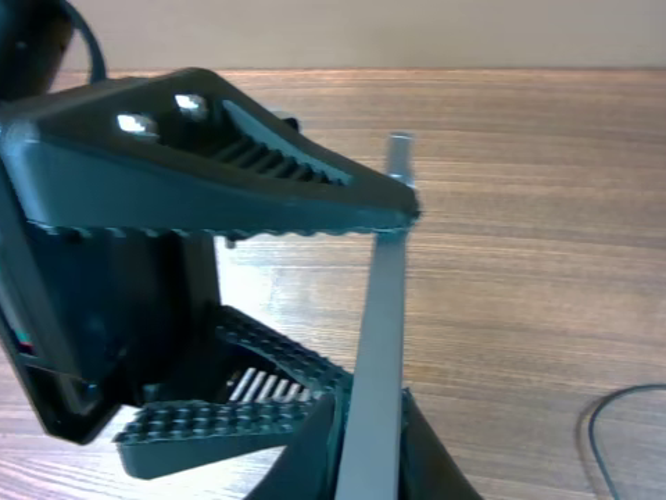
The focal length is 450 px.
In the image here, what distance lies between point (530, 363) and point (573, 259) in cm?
12.1

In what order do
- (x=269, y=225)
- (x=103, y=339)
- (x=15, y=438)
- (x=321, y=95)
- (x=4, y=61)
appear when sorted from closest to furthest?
(x=269, y=225) → (x=103, y=339) → (x=4, y=61) → (x=15, y=438) → (x=321, y=95)

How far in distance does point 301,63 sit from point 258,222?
1.846 ft

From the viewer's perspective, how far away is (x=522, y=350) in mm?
425

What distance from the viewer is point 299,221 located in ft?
0.34

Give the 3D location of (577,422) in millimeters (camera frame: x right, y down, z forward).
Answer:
(223, 158, 393)

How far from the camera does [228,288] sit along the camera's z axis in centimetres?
50.6

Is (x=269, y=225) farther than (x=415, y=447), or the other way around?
(x=269, y=225)

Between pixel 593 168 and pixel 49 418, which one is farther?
pixel 593 168

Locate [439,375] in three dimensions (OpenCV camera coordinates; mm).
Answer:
(103, 122, 430)

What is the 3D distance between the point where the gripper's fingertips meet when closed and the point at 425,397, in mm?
356

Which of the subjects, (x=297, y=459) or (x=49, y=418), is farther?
(x=49, y=418)

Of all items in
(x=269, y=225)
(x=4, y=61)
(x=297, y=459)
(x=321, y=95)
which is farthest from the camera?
(x=321, y=95)

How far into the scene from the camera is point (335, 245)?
50.4 cm

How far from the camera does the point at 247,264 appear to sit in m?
0.51

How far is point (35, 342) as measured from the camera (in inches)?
4.75

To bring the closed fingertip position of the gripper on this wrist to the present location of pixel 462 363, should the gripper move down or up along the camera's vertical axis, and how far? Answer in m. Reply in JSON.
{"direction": "down", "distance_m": 0.076}

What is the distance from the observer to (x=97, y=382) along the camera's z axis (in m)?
0.13

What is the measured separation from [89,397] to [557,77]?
59.6cm

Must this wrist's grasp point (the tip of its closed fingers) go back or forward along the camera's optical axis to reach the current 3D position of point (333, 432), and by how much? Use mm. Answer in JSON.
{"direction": "back", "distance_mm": 20}

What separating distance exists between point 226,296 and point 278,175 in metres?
0.40

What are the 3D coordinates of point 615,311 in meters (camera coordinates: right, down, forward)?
(0.279, 0.061, 0.423)

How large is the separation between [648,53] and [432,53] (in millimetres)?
259

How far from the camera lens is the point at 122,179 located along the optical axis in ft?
0.31

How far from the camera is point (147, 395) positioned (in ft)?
0.50

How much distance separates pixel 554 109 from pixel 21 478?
699 mm

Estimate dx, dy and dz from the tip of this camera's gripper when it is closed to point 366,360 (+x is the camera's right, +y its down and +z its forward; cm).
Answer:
(0.0, -1.4, -0.9)
